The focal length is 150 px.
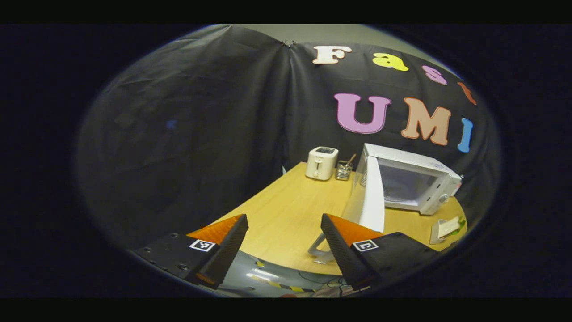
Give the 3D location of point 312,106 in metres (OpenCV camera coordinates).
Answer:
(0.162, -0.394, 0.809)

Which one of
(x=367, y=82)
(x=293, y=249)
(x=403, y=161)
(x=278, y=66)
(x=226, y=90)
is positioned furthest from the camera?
(x=278, y=66)

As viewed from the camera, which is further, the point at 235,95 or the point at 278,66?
the point at 278,66

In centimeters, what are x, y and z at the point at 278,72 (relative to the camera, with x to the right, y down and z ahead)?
(-4.5, -63.0, 71.1)

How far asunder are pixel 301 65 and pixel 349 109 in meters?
0.467

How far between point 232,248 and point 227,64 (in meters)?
0.706

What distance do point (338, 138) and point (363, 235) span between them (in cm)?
80.0

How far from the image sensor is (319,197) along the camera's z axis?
0.553m

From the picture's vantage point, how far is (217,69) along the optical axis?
0.426 metres

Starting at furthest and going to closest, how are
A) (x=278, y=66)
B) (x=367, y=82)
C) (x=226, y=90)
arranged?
(x=278, y=66), (x=367, y=82), (x=226, y=90)

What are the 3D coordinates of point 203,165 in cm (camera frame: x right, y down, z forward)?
(-33.8, 1.3, 51.4)

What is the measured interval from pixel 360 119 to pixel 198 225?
3.432 feet

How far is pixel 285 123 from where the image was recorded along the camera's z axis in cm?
89.0

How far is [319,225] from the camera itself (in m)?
0.395

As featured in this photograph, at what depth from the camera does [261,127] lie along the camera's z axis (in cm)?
73.9

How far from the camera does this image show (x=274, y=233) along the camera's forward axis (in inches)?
14.04

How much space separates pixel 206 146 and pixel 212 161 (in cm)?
7.6

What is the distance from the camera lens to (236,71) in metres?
0.499

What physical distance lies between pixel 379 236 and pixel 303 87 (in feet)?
3.066

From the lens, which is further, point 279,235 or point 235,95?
point 235,95

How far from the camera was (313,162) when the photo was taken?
672 millimetres

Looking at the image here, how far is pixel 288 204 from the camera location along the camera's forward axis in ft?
1.635
